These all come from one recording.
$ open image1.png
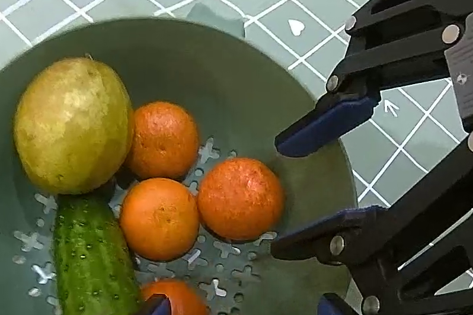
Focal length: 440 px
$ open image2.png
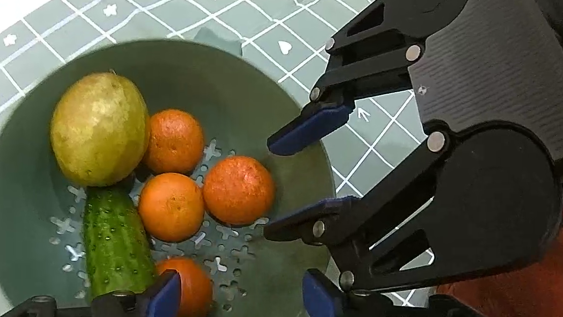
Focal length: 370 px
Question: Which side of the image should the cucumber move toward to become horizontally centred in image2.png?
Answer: Right

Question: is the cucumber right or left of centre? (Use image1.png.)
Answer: Left

